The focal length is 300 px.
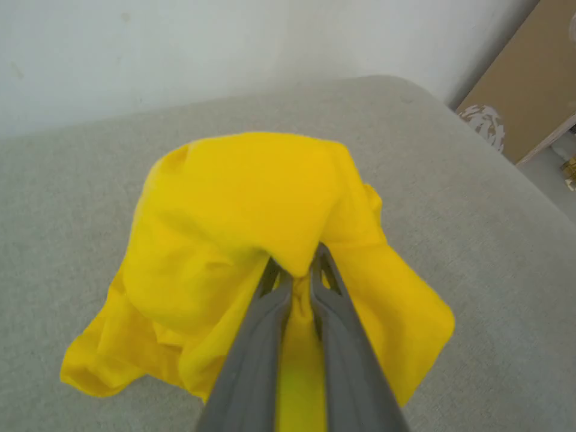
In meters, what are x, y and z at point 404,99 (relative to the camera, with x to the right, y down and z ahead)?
(0.175, -0.177, 0.437)

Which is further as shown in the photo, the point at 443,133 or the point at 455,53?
the point at 455,53

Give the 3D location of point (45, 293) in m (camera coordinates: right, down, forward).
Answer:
(-0.145, 0.046, 0.185)

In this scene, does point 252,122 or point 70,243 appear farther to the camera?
point 252,122

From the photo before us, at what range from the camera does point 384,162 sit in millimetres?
327

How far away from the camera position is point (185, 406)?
0.17 m

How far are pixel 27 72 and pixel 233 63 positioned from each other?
0.25 meters

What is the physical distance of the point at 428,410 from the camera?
7.80 inches

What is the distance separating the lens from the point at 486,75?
0.79m

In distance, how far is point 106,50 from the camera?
361mm

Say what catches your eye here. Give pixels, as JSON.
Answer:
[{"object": "garment", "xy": [241, 198]}]

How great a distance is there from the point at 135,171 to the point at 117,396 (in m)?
0.16

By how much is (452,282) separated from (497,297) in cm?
5.0

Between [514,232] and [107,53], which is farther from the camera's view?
[107,53]

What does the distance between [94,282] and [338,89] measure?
0.36 meters

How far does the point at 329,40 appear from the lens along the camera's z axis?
19.02 inches

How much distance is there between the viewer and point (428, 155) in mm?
359

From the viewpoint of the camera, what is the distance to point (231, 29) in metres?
0.40
